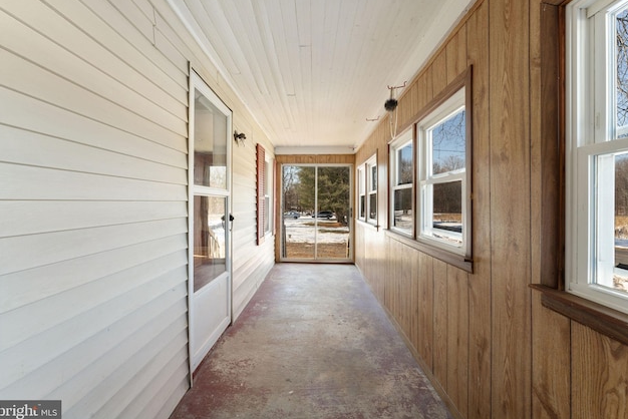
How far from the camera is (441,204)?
6.94 ft

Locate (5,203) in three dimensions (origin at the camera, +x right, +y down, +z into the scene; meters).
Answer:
(-0.94, -0.02, 0.83)

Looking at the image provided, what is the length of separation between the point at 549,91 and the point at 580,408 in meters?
1.11

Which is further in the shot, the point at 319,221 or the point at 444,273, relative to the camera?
the point at 319,221

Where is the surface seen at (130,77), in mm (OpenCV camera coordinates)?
(-920, -663, 1379)

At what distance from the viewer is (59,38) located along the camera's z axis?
1.00 metres

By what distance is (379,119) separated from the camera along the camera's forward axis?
391 centimetres

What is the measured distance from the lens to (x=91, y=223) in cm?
114

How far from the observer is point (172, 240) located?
175 cm

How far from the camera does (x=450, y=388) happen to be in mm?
1792

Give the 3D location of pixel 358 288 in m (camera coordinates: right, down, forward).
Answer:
(0.72, 1.27, 4.46)

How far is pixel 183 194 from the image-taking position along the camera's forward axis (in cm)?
188

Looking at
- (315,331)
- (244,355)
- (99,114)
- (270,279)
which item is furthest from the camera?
(270,279)

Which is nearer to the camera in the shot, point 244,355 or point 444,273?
point 444,273

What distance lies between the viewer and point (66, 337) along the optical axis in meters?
1.02

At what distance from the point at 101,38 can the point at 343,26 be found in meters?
1.51

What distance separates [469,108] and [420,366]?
1980mm

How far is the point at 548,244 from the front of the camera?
3.42ft

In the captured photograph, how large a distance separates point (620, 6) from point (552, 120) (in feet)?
1.20

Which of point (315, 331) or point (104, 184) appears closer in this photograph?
point (104, 184)

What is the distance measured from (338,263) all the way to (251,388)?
14.2ft

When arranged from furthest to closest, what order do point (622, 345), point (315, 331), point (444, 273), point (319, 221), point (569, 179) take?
1. point (319, 221)
2. point (315, 331)
3. point (444, 273)
4. point (569, 179)
5. point (622, 345)

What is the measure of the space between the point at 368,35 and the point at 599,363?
7.36ft
